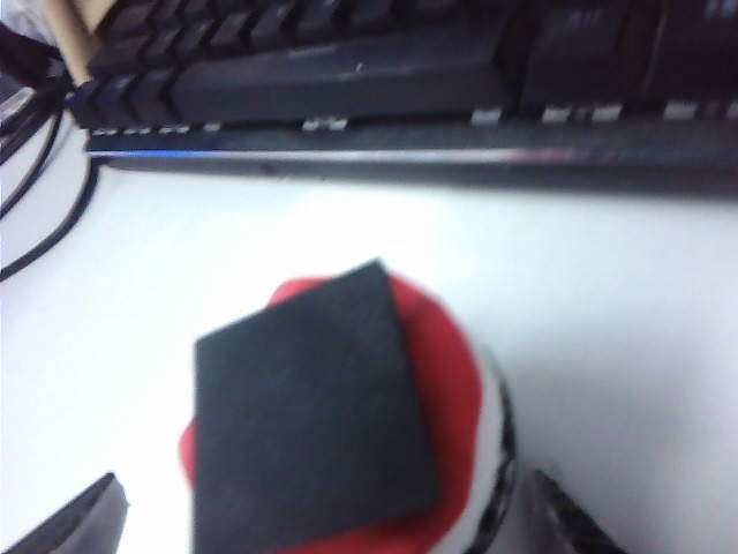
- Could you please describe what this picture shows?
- A blurry close-up shows a dark, flat square on top of a rounded red object with a black and white side, resting on a white surface near a black keyboard and some dark cables.
- How far away does the point at (459, 398) sit from the point where this was shot? No need to be exact. Tell me briefly.
- It's about 7 centimeters away.
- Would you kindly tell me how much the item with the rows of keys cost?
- I can't tell its price from the photo.
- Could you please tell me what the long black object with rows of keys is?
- A computer keyboard.
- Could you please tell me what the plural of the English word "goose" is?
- Geese.
